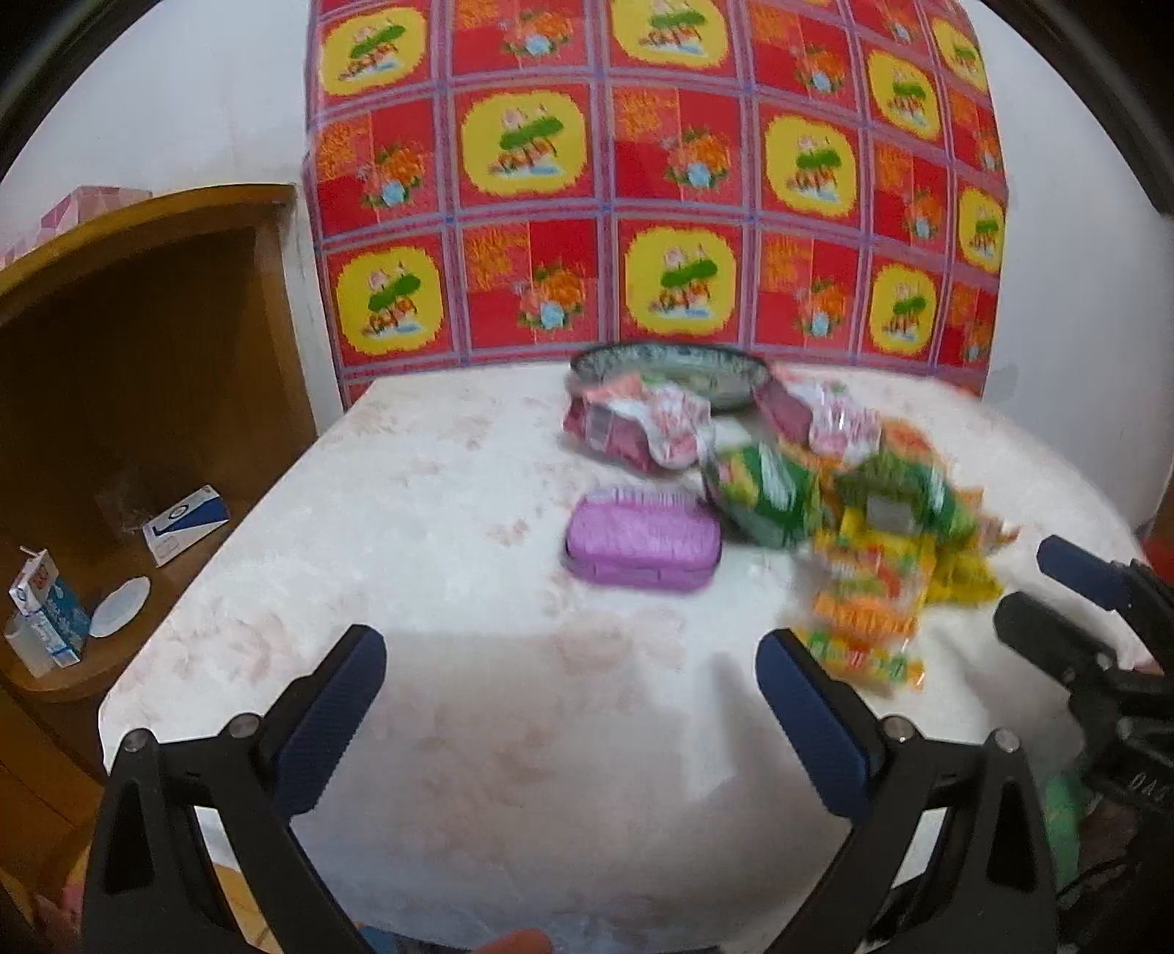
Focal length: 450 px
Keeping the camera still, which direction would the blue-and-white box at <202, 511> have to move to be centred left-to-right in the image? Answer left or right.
right
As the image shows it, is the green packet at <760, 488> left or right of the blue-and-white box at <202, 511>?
right
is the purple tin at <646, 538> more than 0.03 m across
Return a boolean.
true
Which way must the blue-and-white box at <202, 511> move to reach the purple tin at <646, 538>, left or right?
right
